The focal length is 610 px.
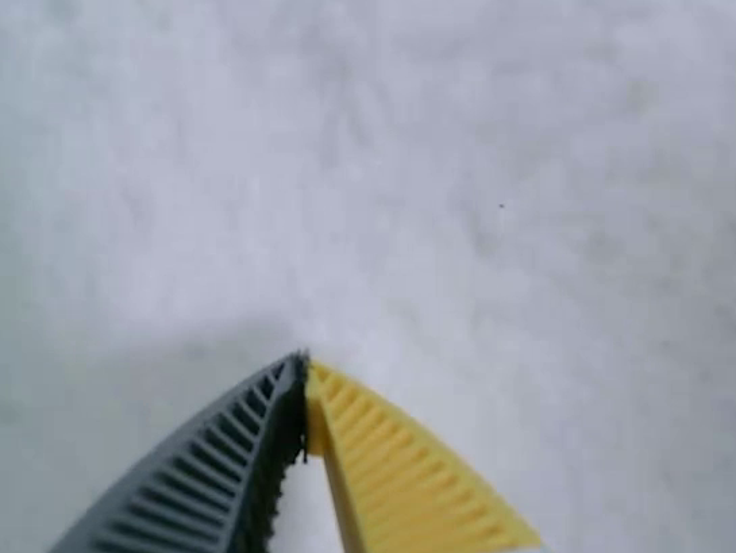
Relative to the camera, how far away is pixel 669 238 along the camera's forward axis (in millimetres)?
137

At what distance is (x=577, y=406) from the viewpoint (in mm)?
134

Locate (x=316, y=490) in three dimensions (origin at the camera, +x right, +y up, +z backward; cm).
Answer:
(-1.1, -4.5, -13.0)

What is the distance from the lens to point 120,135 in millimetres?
136

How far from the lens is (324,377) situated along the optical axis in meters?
0.118

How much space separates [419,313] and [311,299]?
2.4 cm

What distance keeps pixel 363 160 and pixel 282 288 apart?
1.33 inches

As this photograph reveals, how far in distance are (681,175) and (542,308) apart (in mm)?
42

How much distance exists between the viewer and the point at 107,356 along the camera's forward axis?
0.432 ft

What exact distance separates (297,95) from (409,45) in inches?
1.09

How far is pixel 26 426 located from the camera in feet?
0.427

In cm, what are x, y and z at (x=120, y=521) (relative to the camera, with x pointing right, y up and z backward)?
(-3.4, -3.4, -8.3)

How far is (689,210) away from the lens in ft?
0.451

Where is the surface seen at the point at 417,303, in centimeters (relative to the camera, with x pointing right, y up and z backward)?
(1.1, -0.6, -13.5)

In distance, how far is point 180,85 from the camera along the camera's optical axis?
13.7cm

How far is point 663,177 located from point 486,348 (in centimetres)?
5.4

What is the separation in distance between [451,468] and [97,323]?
8.3cm

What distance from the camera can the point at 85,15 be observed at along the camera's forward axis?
0.452ft
